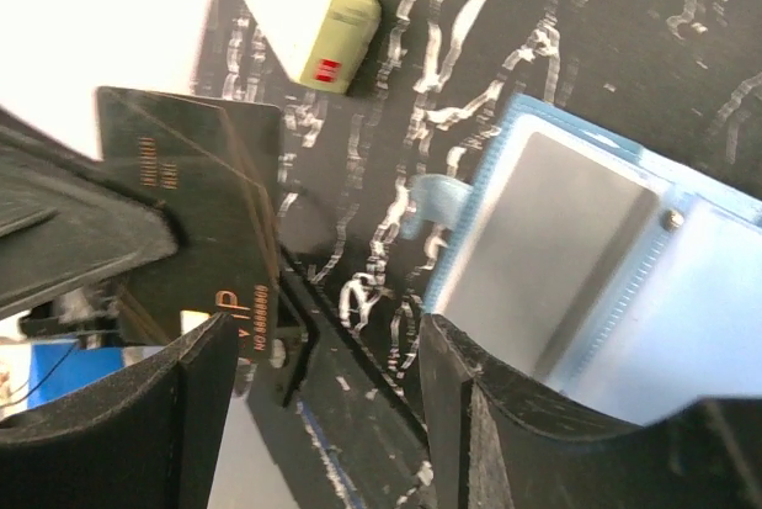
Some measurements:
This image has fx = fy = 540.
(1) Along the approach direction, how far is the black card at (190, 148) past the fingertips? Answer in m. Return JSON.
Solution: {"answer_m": 0.038}
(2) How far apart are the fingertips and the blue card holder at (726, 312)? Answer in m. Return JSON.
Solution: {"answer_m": 0.107}
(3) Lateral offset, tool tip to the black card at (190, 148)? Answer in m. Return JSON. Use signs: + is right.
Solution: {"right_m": -0.037}
